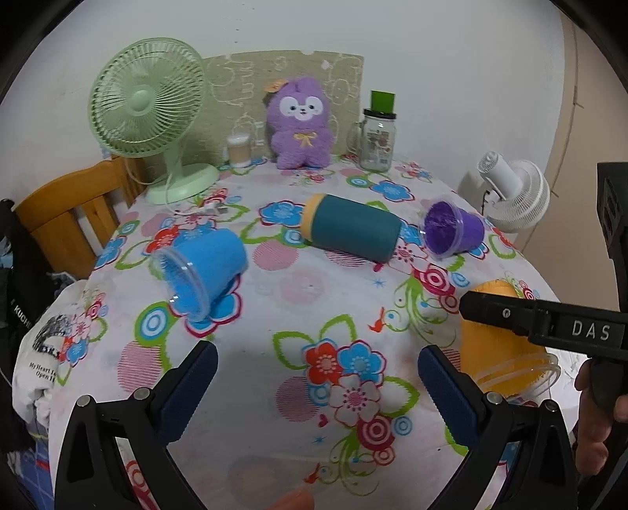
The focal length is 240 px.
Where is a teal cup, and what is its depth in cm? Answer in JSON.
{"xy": [353, 232], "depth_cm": 25.6}
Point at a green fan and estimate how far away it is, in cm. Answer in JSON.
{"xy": [149, 118], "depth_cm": 24.8}
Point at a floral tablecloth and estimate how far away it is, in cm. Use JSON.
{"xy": [306, 286], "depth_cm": 25.1}
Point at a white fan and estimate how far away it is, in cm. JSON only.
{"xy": [514, 196], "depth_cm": 55.2}
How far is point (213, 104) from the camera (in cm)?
41.9
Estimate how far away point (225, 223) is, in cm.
33.6
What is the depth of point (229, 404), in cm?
16.1
